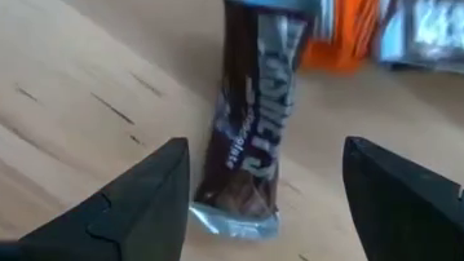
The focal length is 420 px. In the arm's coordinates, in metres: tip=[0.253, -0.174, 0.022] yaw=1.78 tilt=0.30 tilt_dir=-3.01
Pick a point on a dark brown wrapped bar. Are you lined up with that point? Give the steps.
Dark brown wrapped bar: at (257, 123)
Where the gripper would land: (266, 138)
Error right in the picture ≈ -0.002 m
Error up in the picture ≈ 0.005 m
Picture right, in the arm's axes = (cos(yaw), sin(yaw)) = (cos(1.78), sin(1.78)) = (-0.208, 0.978)
Picture up, in the arm's axes = (-sin(yaw), cos(yaw)) = (-0.978, -0.208)
Move = error right · picture right + error up · picture up = -0.002 · (-0.208, 0.978) + 0.005 · (-0.978, -0.208) = (-0.004, -0.003) m
New position = tip + move = (0.253, -0.174) + (-0.004, -0.003) = (0.249, -0.177) m
Distance to move = √((-0.004)² + (-0.003)²) = 0.005 m
Lined up (within 0.02 m)? 0.005 < 0.02, so yes
